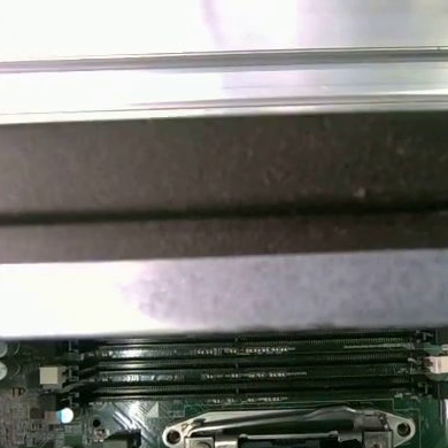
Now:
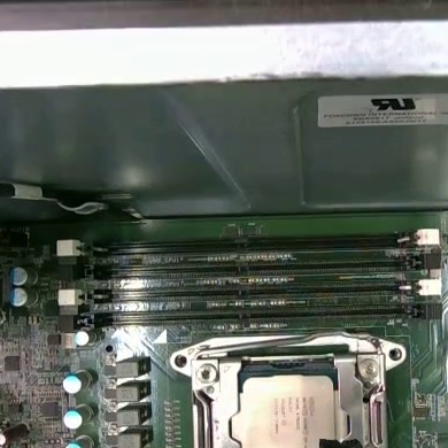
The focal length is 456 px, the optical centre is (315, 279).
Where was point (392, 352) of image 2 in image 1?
[400, 427]
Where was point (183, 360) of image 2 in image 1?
[176, 435]
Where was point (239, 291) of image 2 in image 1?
[236, 363]
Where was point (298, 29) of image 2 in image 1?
[301, 262]
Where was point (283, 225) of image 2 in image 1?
hidden
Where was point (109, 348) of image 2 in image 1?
[96, 423]
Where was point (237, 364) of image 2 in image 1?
[233, 443]
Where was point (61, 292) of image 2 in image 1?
[43, 369]
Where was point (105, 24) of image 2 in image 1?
[39, 256]
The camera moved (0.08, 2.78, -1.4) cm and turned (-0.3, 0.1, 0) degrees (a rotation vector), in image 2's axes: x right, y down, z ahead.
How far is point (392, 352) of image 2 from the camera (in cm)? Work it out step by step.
In image 1: (400, 427)
Lens distortion: small
Corrected for the turn = (400, 427) rotated by (0.3, -0.1, 0) degrees = (399, 424)
Disparity in y = 424 - 352 = 72 px
Pixels from centre = 424 - 279 = 145 px
Depth = (focal length * move down - pixels from centre * move ahead) / disparity = (456 * 2.78 - 145 * (-1.4)) / 72 = (1267.68 - (-203)) / 72 = 1470.68 / 72 = 20.4 cm
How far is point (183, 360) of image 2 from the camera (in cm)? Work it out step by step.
In image 1: (176, 435)
Lens distortion: small
Corrected for the turn = (176, 435) rotated by (0.3, -0.1, 0) degrees = (175, 432)
Disparity in y = 432 - 360 = 72 px
Pixels from centre = 432 - 279 = 153 px
Depth = (focal length * move down - pixels from centre * move ahead) / disparity = (456 * 2.78 - 153 * (-1.4)) / 72 = (1267.68 - (-214.2)) / 72 = 1481.88 / 72 = 20.6 cm
